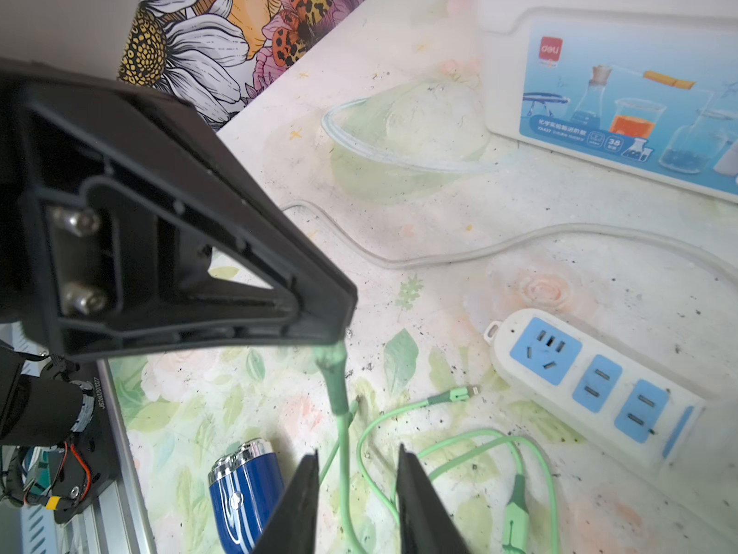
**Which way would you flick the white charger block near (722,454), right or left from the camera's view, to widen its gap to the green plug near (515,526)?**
right

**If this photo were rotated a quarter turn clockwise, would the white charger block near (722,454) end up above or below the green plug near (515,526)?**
below

